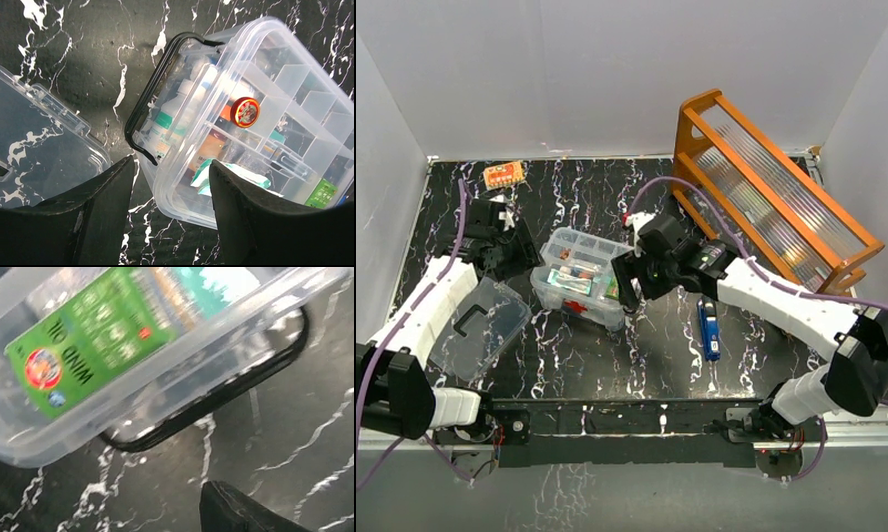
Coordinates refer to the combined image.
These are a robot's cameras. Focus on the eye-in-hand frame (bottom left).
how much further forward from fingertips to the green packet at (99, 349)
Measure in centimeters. 3.8
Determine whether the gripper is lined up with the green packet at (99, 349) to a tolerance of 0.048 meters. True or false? True
